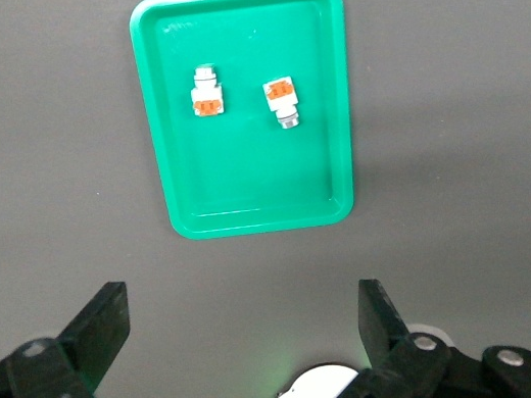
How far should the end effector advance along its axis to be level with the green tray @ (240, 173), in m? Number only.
0.416

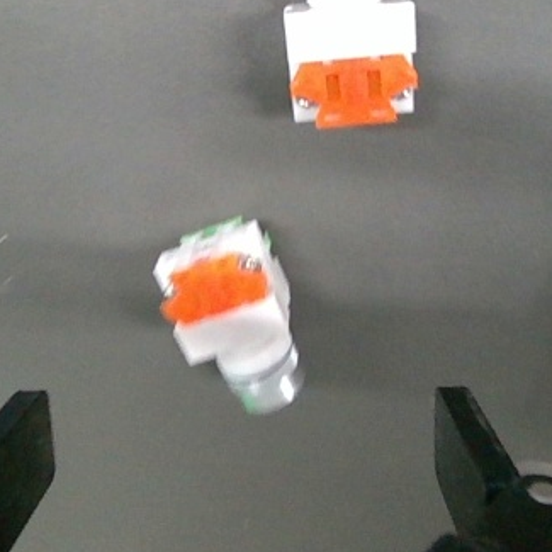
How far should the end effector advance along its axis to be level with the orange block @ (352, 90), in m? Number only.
0.039

